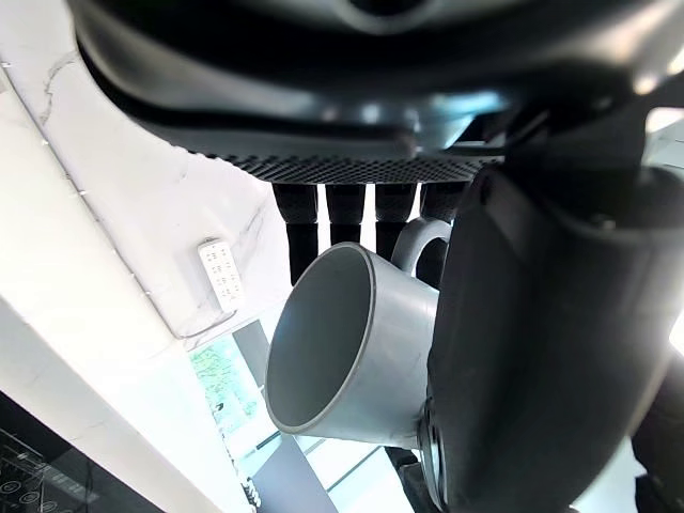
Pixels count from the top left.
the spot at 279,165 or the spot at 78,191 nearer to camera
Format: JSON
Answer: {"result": "spot at 279,165"}
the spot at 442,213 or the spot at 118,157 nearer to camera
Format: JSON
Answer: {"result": "spot at 442,213"}
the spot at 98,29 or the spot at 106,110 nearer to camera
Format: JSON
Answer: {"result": "spot at 98,29"}
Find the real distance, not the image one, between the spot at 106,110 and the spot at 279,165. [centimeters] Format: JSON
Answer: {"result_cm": 71.6}
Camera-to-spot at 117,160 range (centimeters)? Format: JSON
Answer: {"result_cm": 61.7}
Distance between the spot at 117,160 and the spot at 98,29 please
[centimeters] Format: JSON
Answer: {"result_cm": 73.9}
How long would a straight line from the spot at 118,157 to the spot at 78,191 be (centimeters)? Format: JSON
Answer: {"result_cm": 9.6}
